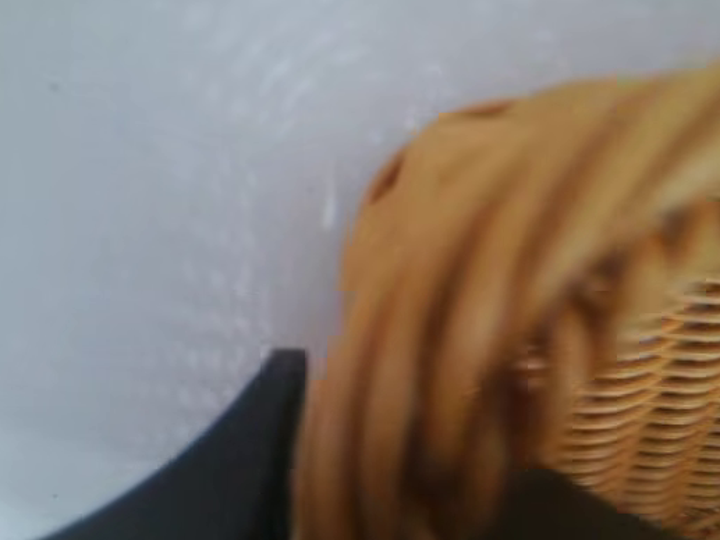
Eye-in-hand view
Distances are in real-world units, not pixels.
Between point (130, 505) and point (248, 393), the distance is 3.1 cm.
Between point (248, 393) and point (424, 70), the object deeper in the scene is point (424, 70).
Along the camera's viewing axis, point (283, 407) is 9.7 cm out.
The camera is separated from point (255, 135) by 13.4 cm.
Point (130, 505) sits 7.2 cm from the camera.
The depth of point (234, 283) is 14.8 cm.
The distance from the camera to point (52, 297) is 14.0 cm.
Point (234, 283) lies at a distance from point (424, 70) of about 5.7 cm.
